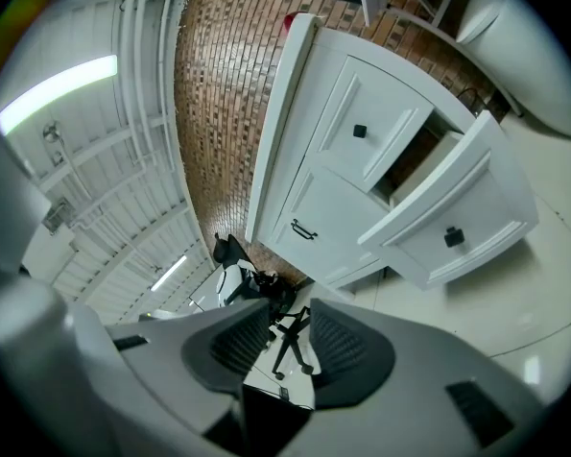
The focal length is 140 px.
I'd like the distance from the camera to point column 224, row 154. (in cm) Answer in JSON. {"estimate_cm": 128.2}
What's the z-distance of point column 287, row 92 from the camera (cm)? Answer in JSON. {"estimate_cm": 27.7}
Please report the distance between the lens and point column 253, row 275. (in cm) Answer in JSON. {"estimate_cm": 104.6}
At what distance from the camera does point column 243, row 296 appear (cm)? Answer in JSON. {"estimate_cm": 88.9}
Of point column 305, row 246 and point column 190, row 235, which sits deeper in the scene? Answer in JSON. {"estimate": "point column 190, row 235"}
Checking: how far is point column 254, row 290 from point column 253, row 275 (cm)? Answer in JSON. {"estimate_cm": 15.7}
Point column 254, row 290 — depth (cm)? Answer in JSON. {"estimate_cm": 90.4}
